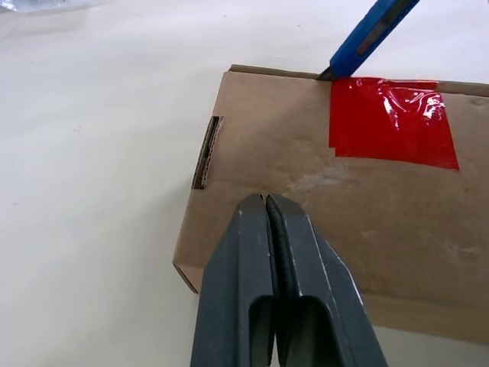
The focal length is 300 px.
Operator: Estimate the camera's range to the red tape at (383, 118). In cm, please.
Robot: 11.8 centimetres
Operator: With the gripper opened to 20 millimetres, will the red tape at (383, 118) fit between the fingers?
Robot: Nope
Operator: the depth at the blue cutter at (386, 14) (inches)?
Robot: 4.3 inches
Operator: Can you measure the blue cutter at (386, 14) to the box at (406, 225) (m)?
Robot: 0.077 metres
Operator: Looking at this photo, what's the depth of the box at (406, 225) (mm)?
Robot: 95 millimetres
